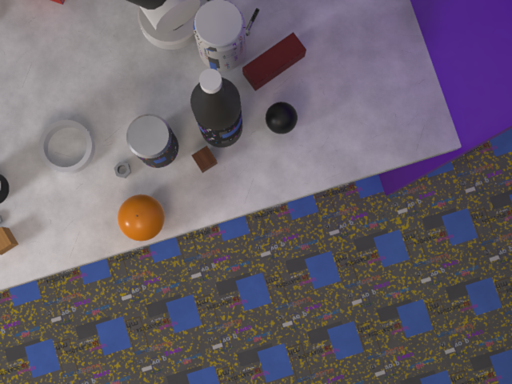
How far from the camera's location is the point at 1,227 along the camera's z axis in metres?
1.137

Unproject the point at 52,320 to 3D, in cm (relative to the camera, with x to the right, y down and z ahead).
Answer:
(-56.9, 35.9, 185.8)

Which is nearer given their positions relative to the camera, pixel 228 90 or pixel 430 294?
pixel 228 90

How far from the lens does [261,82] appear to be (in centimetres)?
117.1

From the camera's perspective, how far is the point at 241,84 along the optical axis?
1202 millimetres

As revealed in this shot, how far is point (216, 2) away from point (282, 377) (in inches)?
44.50

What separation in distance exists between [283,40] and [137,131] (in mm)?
307

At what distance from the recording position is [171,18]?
108.3 cm

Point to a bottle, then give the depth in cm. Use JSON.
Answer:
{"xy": [217, 109], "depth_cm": 97.0}

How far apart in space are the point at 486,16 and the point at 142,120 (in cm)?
54.7

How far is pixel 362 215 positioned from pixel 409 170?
34.6 centimetres

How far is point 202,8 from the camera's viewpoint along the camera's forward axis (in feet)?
3.530

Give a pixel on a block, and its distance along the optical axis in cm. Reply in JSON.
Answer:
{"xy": [274, 62], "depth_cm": 116.3}

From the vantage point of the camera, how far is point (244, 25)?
109.2 cm

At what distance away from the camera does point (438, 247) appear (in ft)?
6.177

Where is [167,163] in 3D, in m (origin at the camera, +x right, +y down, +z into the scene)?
(-0.155, -0.050, 1.167)

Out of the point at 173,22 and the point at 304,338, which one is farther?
the point at 304,338

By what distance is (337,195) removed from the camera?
1899mm
